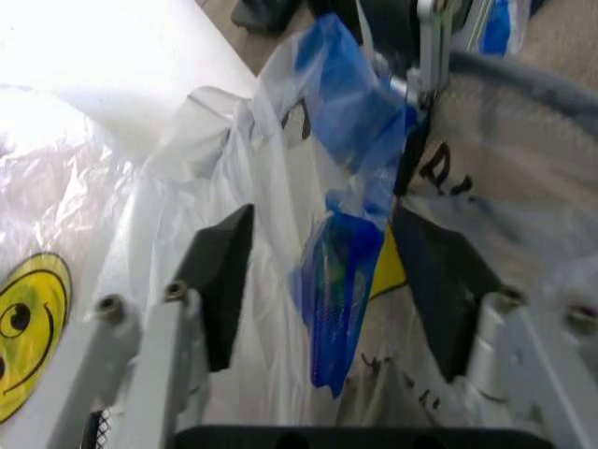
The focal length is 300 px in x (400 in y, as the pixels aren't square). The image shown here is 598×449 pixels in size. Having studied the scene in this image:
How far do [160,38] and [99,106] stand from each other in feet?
0.485

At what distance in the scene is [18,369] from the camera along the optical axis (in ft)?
0.898

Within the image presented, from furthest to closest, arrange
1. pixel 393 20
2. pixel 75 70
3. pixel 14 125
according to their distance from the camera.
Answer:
pixel 75 70 → pixel 14 125 → pixel 393 20

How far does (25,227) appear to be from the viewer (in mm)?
281

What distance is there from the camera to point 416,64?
142 millimetres

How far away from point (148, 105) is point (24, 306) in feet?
0.864

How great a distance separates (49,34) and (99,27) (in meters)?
0.065

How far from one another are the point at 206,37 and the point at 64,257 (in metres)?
0.407

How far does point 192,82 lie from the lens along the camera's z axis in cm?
53.0

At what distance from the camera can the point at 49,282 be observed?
11.49 inches

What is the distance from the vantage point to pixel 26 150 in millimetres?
271

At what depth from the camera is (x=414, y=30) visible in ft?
0.429

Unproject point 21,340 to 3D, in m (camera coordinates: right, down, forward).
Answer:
(-0.251, 0.079, 0.276)

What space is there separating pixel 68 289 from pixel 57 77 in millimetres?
208

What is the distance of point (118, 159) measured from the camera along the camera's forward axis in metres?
0.310

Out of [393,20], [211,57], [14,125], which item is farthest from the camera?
[211,57]

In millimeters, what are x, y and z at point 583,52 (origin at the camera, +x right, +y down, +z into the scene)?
(377, -169, 392)

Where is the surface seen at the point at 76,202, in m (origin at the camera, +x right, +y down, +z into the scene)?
(-0.217, -0.017, 0.298)

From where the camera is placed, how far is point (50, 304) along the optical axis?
0.291 m

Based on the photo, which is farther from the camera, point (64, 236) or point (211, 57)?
point (211, 57)

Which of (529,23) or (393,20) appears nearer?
(393,20)

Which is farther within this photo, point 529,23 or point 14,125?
point 529,23

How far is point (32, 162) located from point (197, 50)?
345 millimetres
